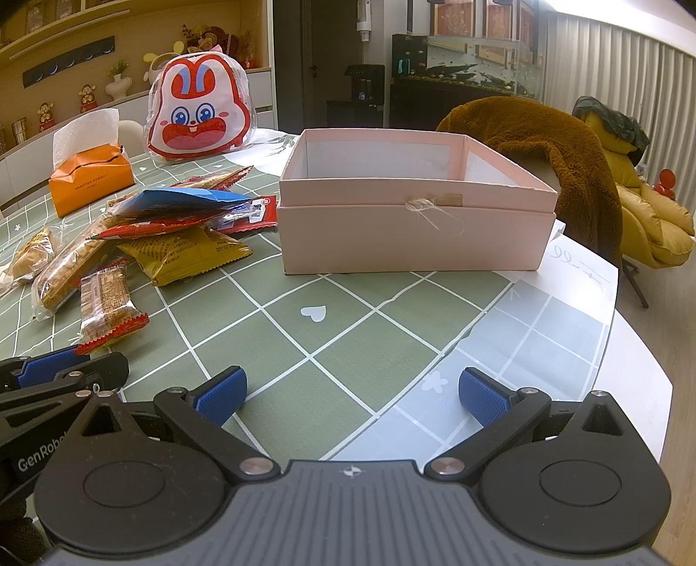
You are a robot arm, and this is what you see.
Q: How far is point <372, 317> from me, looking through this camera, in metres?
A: I'd estimate 0.189 m.
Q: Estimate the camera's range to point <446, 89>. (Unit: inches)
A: Close to 66.6 in.
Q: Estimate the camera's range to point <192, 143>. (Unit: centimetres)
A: About 48.7 cm from the camera.
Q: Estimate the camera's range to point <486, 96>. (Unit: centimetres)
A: Close to 152.7 cm.
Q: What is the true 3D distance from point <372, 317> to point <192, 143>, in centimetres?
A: ~51.1 cm
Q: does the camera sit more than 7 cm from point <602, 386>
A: yes
